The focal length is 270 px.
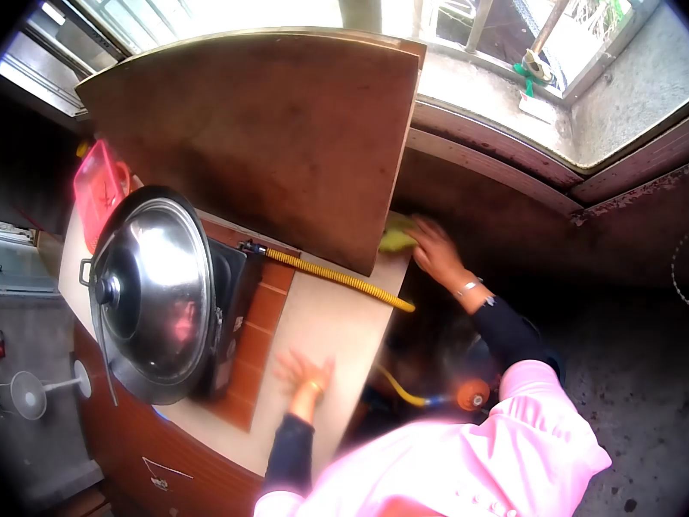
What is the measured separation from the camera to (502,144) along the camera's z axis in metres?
0.24

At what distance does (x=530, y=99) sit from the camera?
1.038 feet

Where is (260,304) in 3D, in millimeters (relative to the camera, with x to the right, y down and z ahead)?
(-194, 105, 580)

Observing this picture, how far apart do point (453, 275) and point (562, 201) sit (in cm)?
22.8

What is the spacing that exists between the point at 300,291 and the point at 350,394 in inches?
10.00

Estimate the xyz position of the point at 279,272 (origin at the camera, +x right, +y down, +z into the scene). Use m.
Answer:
(-0.144, 0.031, 0.578)

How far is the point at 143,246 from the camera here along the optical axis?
15.59 inches

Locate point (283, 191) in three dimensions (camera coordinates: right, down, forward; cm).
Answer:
(-9.4, -10.3, 39.1)

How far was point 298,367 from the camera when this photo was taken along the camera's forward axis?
55.2 cm

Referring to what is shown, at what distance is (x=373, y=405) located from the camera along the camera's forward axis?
1064mm

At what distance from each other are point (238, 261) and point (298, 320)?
19.3 cm

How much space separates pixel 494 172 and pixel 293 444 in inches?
19.58

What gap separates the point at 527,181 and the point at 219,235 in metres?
0.64

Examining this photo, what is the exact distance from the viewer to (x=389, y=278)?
0.57m

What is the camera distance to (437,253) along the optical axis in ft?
1.47

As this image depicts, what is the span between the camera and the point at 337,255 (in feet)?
1.80

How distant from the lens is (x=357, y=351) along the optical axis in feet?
1.78
